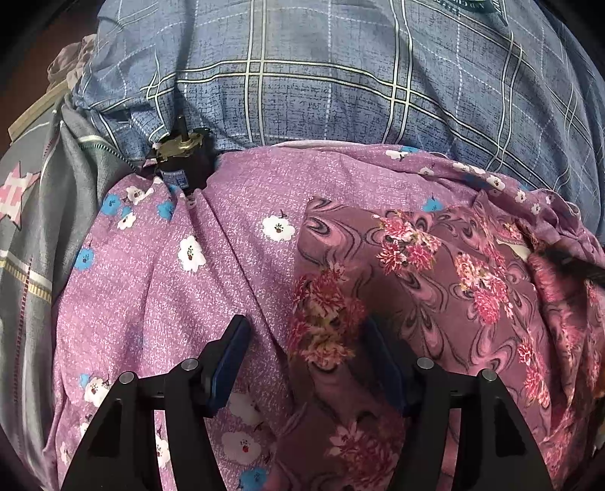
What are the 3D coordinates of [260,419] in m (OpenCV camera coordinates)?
(-0.023, 0.085, 0.102)

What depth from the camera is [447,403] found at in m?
0.053

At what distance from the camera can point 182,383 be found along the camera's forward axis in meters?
0.064

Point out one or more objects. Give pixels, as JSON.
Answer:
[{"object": "small mauve garment", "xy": [416, 264]}, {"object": "blue plaid cloth", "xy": [321, 94]}, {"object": "lilac cloth", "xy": [170, 283]}]

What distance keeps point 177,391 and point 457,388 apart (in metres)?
0.098

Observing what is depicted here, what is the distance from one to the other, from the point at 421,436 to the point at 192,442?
61mm

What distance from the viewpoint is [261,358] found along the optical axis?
0.119m

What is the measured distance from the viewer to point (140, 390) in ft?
0.199

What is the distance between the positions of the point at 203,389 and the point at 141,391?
26 mm

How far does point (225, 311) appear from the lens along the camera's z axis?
130 millimetres

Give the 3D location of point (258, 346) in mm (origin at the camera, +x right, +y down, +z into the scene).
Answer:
(-26, 49, 121)

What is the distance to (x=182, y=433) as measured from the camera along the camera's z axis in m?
0.044

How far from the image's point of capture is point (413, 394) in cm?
6.3

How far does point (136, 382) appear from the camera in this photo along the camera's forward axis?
6.2 centimetres
